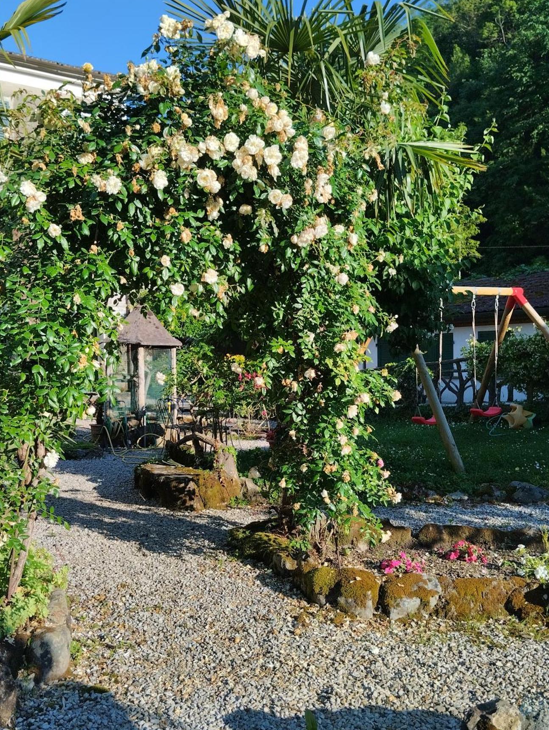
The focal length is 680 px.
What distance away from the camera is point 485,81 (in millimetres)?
27352

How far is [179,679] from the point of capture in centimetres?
362

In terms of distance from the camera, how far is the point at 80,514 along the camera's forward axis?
293 inches

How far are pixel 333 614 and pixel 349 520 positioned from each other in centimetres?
71

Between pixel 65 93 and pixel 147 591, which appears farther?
pixel 147 591

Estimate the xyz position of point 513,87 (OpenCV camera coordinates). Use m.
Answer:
(8.86, -10.24, 25.47)

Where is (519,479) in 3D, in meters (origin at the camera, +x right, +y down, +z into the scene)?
(3.00, 1.40, 8.33)

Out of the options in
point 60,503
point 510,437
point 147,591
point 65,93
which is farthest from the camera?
point 510,437

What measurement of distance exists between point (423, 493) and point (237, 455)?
10.4ft

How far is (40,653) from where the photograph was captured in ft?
11.8

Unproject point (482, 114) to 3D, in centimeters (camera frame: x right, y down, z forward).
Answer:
(804, -967, 2657)

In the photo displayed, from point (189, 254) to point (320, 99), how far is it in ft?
6.11

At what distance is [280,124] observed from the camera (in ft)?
12.8

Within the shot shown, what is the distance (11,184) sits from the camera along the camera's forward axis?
3.43 metres

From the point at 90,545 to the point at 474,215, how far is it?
500 cm

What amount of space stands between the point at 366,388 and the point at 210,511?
344cm

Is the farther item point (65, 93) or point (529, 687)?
point (65, 93)

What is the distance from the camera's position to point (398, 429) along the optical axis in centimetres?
1330

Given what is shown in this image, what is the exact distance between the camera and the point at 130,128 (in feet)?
12.3

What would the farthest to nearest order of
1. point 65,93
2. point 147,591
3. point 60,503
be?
point 60,503 → point 147,591 → point 65,93

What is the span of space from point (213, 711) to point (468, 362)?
13.5 meters

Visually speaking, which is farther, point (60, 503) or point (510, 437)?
point (510, 437)

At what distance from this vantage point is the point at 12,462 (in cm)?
392
